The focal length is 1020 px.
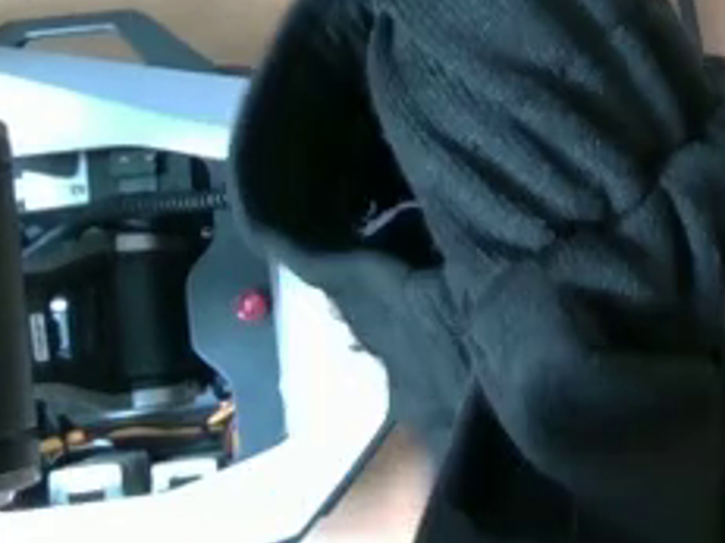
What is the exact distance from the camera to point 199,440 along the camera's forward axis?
1095 mm

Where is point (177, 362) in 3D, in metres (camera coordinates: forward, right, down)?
(1.081, -0.180, 0.092)

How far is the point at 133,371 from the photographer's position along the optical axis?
108.0cm

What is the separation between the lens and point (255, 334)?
1.033 metres

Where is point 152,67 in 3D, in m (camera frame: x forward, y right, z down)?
(1.066, -0.202, -0.204)

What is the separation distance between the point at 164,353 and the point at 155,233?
0.120 m

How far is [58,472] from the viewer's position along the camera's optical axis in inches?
42.38

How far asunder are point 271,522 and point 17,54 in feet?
1.735

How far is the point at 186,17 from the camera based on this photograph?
49.09 inches

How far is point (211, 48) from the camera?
4.099 feet

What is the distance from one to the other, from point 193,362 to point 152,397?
0.051 meters

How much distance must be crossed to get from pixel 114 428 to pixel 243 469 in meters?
0.152

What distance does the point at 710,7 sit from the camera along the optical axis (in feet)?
3.990

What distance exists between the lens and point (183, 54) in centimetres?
107.0

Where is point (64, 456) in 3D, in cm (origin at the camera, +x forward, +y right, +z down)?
(108.7, -28.8, 18.4)

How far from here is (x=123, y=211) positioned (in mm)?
1060
